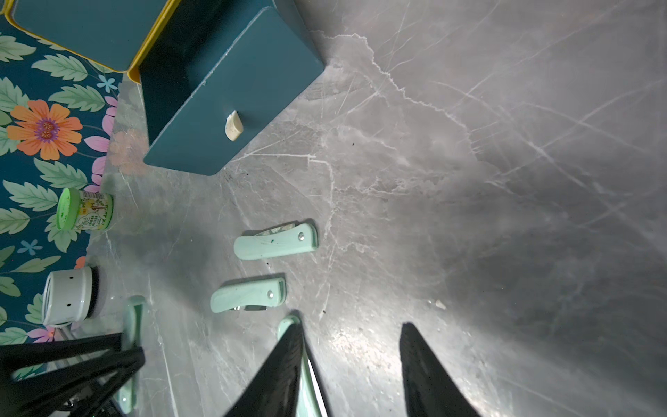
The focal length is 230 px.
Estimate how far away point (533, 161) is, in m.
0.131
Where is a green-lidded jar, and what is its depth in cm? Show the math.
Pixel: (84, 209)
Endpoints: (84, 191), (84, 229)
Apparent span = 229 - 191 = 38 px
Physical span ~ 6.2 cm
Depth = focal length * physical span / apparent span = 230 * 6.2 / 38 = 37.5 cm
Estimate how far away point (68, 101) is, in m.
0.476
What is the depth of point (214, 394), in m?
0.233
